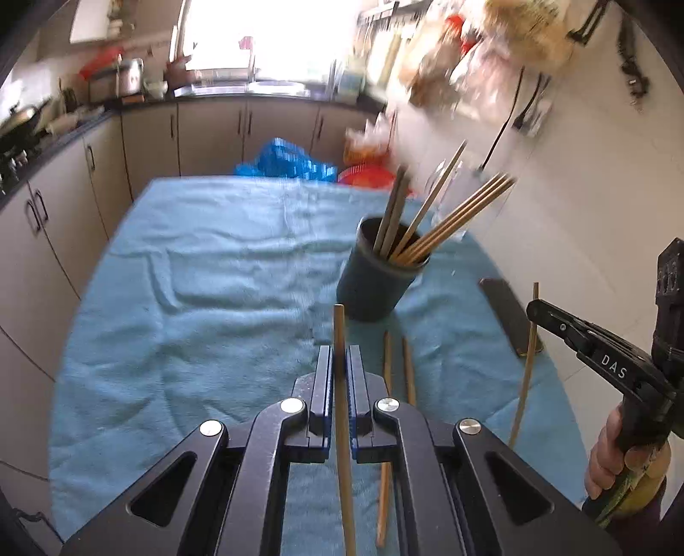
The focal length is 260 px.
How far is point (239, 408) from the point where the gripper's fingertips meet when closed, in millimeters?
141

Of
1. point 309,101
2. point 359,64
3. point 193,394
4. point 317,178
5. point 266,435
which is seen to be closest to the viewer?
point 266,435

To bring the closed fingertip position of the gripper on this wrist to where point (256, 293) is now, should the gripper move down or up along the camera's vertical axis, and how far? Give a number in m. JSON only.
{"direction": "up", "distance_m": 0.025}

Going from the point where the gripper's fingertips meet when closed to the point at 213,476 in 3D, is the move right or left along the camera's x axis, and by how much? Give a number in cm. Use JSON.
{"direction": "left", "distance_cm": 3.2}

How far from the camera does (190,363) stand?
0.220 meters

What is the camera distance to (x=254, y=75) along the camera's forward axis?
3.846 feet

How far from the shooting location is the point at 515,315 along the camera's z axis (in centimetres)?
38.0

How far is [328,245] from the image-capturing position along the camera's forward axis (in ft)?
1.276

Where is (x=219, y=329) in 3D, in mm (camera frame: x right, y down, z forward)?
(-127, 48, 254)

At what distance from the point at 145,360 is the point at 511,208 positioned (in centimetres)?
78.0

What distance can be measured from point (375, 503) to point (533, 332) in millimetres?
203

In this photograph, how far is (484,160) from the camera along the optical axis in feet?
2.032

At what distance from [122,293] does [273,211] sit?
272 mm

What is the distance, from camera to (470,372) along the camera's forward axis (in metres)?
0.293

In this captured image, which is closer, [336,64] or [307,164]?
[307,164]

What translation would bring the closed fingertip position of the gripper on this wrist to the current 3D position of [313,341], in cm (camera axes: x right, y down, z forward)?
(-2.8, 2.6, 14.5)

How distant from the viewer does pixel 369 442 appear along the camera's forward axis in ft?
0.223

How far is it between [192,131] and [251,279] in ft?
4.039

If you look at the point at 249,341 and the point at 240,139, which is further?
the point at 240,139

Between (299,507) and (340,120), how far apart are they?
57.40 inches

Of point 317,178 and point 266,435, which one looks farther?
point 317,178

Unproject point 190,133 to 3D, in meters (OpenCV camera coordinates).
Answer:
(-0.769, -0.777, 1.020)

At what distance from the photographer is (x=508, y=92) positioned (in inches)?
17.43

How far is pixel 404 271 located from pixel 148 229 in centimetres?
37.5

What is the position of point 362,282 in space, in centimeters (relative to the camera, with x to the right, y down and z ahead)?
(2.3, -0.3, 27.1)

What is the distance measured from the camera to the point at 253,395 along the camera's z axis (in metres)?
0.218

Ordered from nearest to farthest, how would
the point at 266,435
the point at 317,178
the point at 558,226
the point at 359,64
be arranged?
1. the point at 266,435
2. the point at 558,226
3. the point at 317,178
4. the point at 359,64
